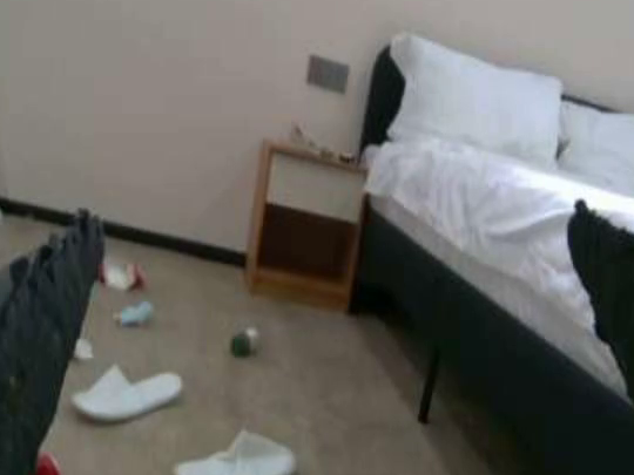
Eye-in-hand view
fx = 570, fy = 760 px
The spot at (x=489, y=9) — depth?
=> It's 2539 millimeters away.
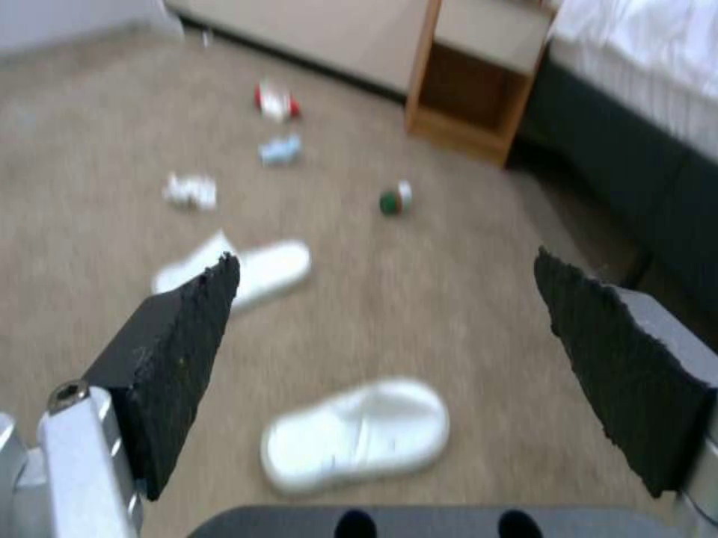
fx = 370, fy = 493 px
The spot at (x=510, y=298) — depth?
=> It's 832 millimeters away.
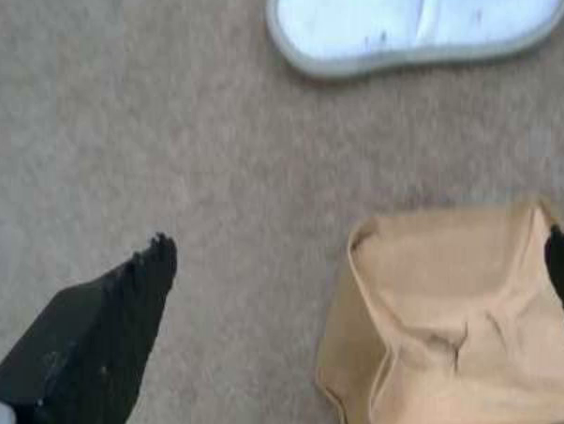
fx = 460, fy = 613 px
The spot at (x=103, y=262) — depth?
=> It's 298 millimeters away.
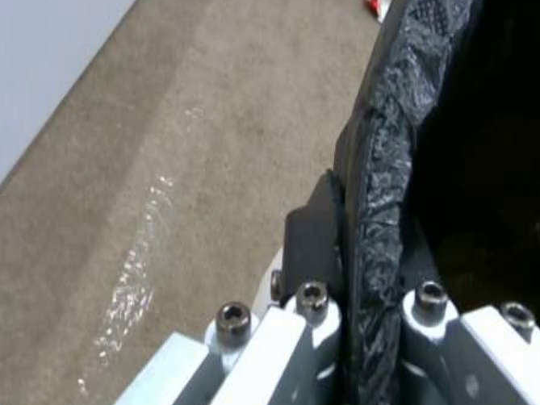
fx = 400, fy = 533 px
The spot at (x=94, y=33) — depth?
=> It's 760 millimeters away.
